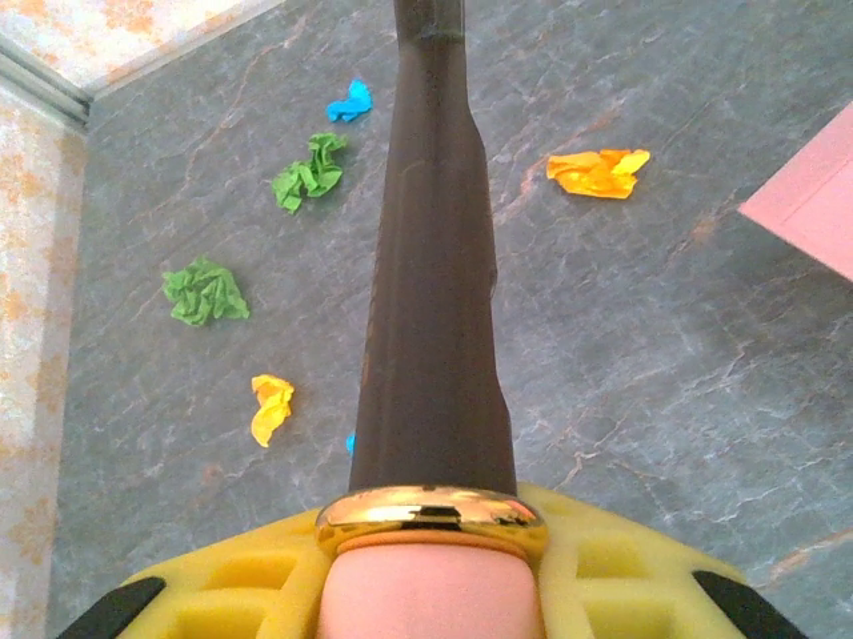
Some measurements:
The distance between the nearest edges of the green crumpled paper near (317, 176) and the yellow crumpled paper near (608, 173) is 0.163 metres.
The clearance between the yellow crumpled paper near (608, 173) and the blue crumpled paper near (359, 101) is 0.165 metres.
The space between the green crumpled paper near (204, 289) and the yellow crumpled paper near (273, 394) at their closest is 0.058 metres.
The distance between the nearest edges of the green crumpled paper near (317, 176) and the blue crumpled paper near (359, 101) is 0.023 metres.
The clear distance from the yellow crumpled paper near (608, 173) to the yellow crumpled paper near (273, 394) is 0.225 metres.
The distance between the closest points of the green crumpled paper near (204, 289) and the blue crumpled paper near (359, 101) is 0.148 metres.
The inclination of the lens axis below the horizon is 63°.
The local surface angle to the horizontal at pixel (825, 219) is 7°.
